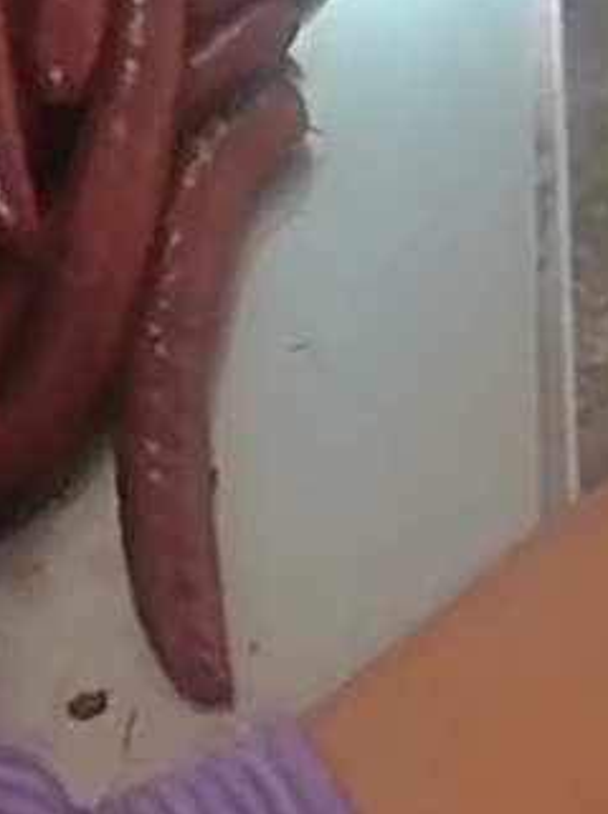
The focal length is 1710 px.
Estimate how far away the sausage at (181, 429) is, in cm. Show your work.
Edge pixels: (276, 77), (193, 702)
True span ~ 27.4 cm
Apparent span = sqrt((276 - 193)**2 + (702 - 77)**2) = 630 px
Depth = focal length * true span / apparent span = 1710 * 27.4 / 630 = 74.4 cm
